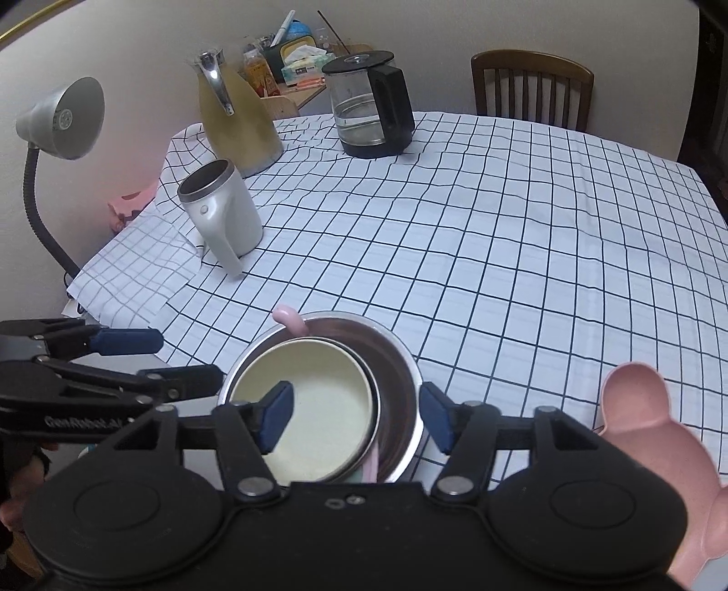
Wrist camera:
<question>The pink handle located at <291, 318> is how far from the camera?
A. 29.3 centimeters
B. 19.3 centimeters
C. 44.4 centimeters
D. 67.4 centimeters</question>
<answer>A</answer>
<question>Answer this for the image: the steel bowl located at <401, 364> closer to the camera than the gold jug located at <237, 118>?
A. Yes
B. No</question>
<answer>A</answer>
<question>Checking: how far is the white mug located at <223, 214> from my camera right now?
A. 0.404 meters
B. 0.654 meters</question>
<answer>A</answer>
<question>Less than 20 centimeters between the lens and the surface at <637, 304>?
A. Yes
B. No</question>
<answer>B</answer>
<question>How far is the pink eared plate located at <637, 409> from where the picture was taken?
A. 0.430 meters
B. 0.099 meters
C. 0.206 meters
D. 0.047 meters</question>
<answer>C</answer>
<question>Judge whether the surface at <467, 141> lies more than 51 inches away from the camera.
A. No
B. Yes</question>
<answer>A</answer>
